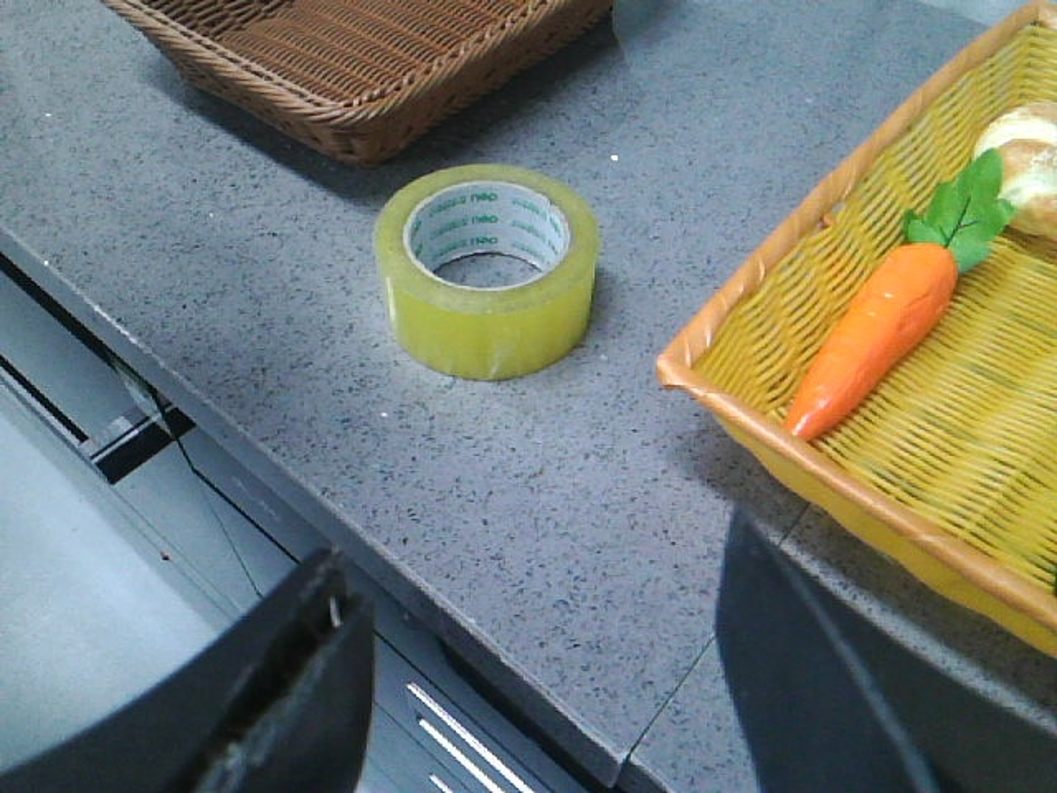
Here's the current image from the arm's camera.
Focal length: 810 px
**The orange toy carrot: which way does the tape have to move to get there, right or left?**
Right

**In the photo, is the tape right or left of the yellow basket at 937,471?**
Left

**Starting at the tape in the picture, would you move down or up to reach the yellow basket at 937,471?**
Down

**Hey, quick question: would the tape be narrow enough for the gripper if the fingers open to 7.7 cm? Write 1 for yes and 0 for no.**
0

